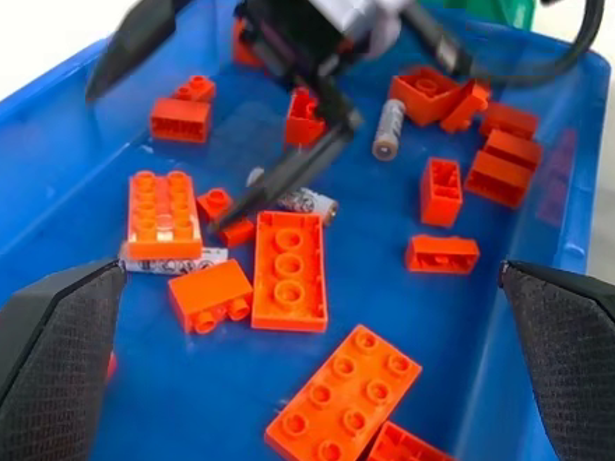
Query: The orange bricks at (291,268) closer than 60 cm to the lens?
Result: yep
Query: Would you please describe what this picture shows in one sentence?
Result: A blue container holds scattered orange-red toy bricks and a few batteries, with a blurry dark object in the foreground at the top and dark gripper fingers at both sides.
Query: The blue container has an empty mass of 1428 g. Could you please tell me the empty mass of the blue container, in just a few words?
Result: 1428 g
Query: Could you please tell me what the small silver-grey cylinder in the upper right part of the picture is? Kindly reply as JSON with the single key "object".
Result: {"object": "battery"}
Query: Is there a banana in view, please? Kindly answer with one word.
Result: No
